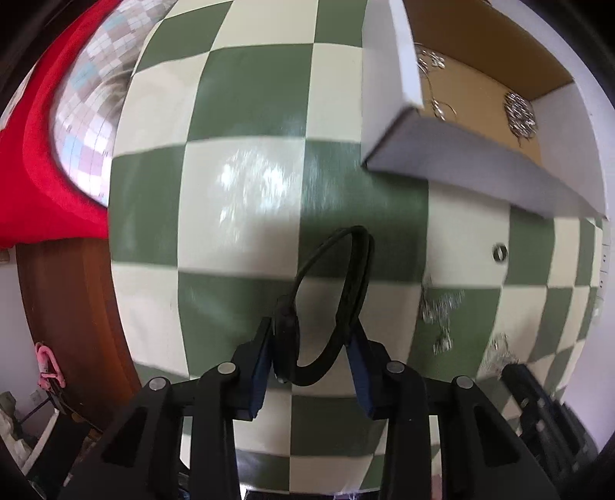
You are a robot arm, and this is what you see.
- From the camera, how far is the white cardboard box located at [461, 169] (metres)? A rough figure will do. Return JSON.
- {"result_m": 0.09}
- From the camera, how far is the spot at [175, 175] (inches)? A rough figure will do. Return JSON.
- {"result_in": 5}
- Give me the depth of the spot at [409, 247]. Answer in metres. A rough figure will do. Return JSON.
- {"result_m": 0.13}
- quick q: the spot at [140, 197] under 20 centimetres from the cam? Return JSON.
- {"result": true}
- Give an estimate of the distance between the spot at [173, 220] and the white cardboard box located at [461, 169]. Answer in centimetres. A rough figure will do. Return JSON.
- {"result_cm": 17}
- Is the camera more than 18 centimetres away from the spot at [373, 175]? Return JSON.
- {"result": false}
